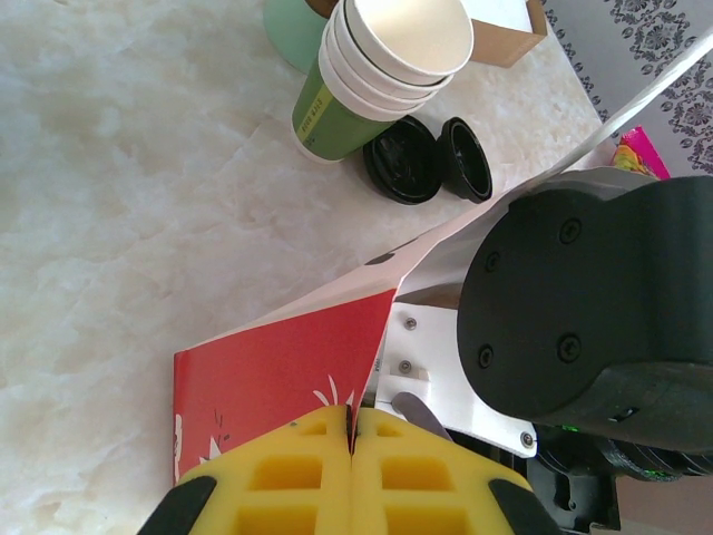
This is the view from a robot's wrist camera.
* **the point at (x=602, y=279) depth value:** 3.3 inches
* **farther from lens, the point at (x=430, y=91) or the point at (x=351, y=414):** The point at (x=430, y=91)
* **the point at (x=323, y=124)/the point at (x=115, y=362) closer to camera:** The point at (x=115, y=362)
